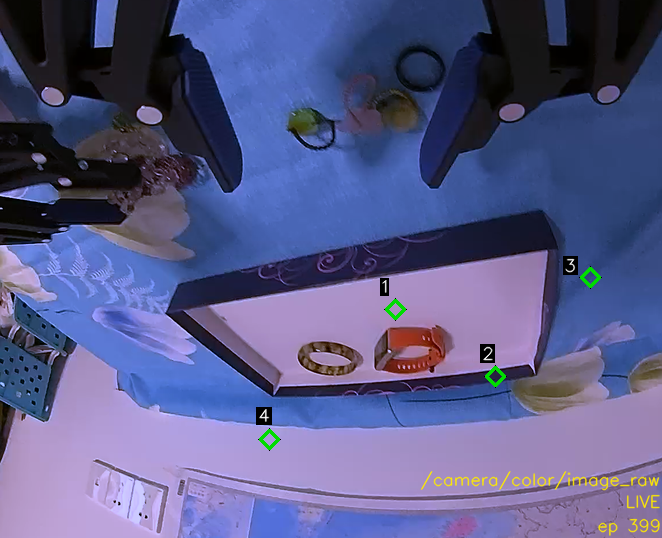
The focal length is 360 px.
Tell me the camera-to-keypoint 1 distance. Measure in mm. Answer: Its depth is about 283 mm.
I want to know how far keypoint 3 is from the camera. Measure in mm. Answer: Its depth is about 220 mm.
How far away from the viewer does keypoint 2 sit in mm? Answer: Roughly 311 mm from the viewpoint.
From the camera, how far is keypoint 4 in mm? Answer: Approximately 469 mm.
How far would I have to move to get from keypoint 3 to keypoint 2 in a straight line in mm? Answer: Roughly 140 mm in a straight line.
